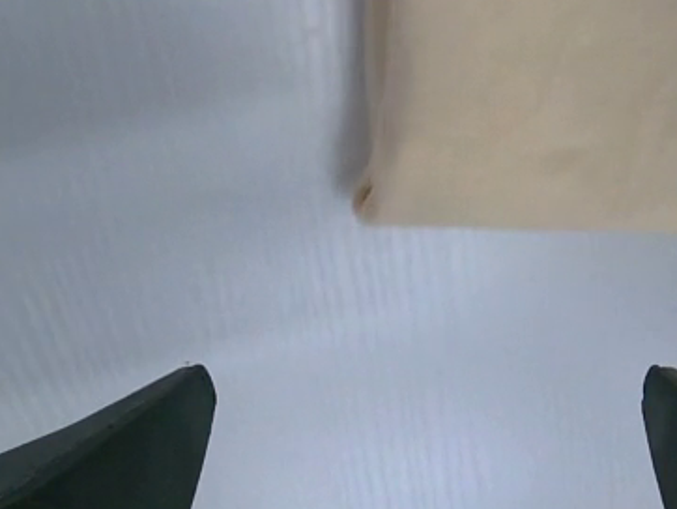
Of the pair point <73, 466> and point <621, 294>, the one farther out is point <621, 294>.
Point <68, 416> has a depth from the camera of 24 centimeters.
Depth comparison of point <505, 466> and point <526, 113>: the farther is point <505, 466>.
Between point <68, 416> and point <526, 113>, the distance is 18 centimeters.
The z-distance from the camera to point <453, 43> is 23 centimeters.
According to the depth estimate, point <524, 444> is 29 centimeters from the camera.
